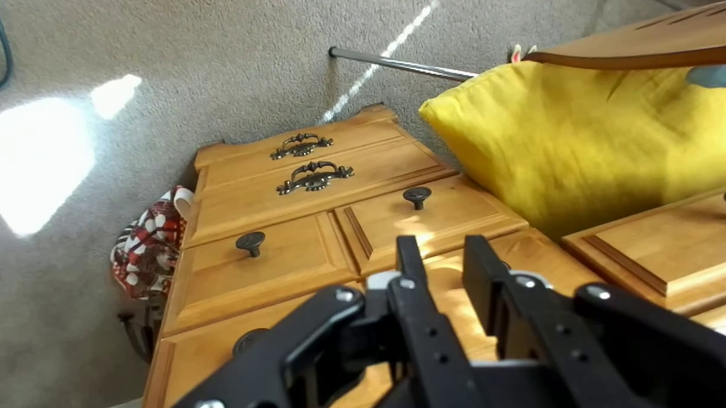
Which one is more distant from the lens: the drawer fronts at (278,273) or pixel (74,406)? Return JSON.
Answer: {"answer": "pixel (74,406)"}
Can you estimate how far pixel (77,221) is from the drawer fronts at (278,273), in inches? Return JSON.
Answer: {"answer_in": 25.0}
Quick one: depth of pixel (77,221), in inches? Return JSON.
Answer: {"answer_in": 33.3}
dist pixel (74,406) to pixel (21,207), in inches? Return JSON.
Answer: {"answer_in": 19.9}
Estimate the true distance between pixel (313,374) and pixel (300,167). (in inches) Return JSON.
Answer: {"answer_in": 20.1}
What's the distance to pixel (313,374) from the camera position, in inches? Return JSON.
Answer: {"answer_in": 4.0}
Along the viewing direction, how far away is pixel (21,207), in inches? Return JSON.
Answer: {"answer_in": 32.0}
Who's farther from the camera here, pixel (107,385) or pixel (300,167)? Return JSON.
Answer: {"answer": "pixel (107,385)"}
